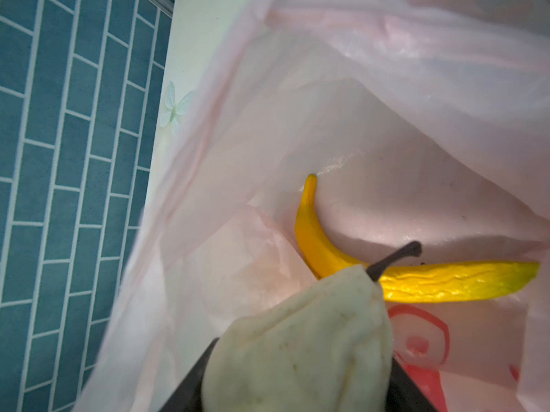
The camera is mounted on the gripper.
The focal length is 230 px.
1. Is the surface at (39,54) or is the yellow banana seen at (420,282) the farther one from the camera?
The surface at (39,54) is further away.
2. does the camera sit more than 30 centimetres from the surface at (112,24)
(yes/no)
yes
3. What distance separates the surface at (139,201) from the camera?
55.0 centimetres.
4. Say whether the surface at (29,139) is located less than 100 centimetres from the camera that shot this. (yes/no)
yes
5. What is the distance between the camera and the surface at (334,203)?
24.0 centimetres.
